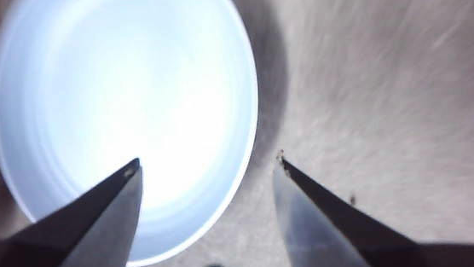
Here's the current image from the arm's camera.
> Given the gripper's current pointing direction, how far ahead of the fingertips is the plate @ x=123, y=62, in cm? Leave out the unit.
14.8
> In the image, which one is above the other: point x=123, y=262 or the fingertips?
the fingertips
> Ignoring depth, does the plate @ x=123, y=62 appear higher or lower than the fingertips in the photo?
higher
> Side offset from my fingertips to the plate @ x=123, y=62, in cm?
left by 5.9
